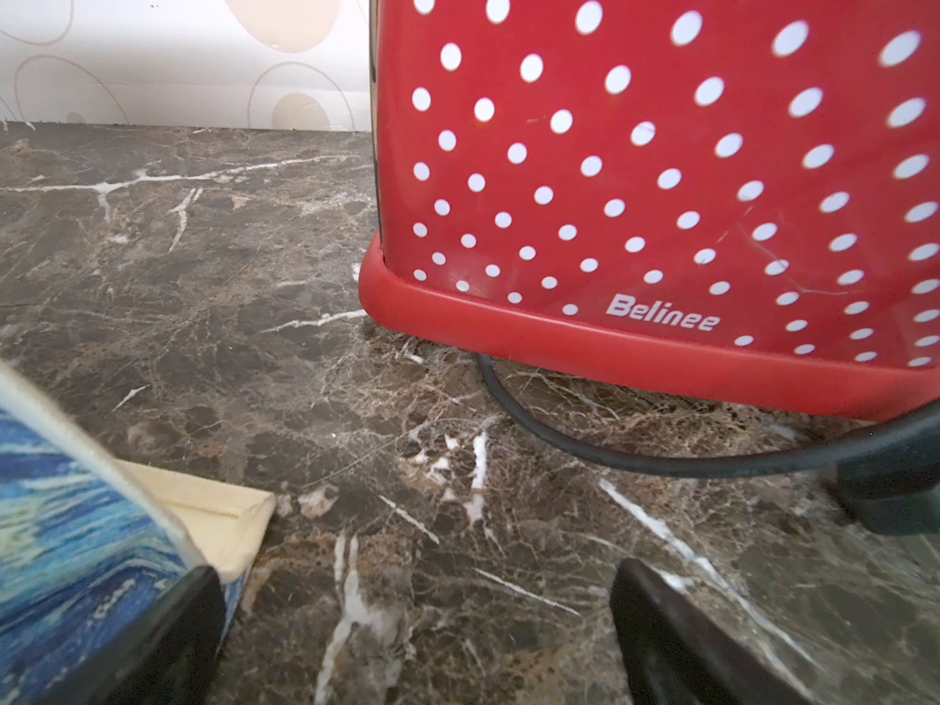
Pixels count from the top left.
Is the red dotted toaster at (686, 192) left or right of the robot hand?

right

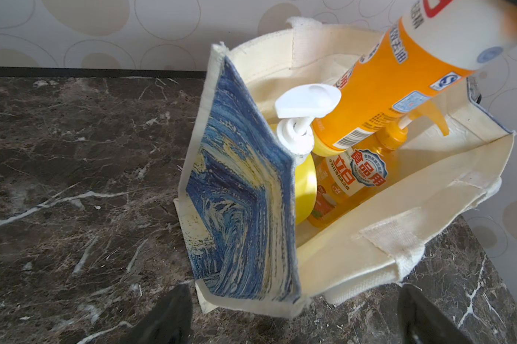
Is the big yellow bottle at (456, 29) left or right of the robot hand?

right

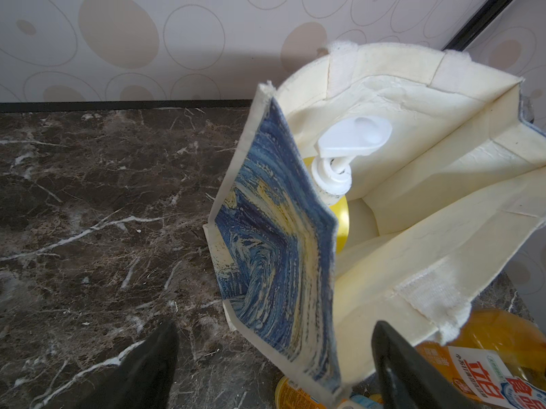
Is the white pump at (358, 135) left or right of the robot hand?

right

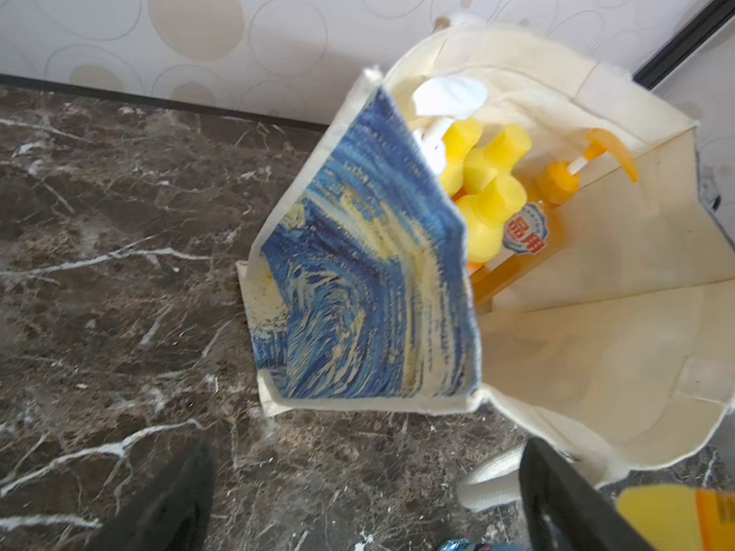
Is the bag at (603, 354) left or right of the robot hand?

right

